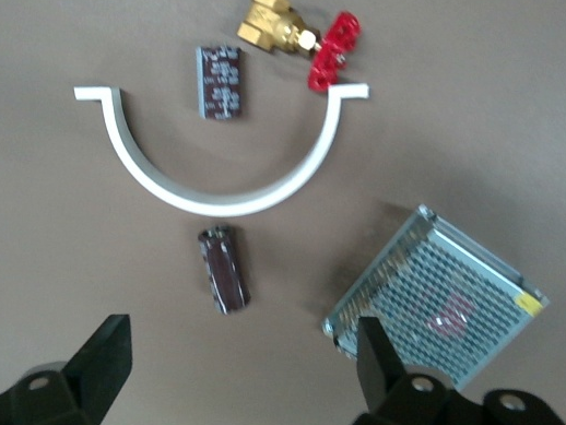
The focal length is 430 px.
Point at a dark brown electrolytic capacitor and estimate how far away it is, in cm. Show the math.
Location: (231, 295)
Endpoints: (213, 227), (235, 310)
Apparent size = sqrt((235 - 213)**2 + (310 - 227)**2) = 86 px
Real size ~ 6.6 cm
Depth = focal length * real size / apparent size = 430 * 6.6 / 86 = 33.0 cm
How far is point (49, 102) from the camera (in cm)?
31.2
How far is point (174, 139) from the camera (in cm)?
31.6
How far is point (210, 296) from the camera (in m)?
0.348
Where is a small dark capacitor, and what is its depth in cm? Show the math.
Location: (216, 62)
Endpoints: (219, 47), (219, 119)
Apparent size = 119 - 47 = 72 px
Real size ~ 4.6 cm
Depth = focal length * real size / apparent size = 430 * 4.6 / 72 = 27.5 cm
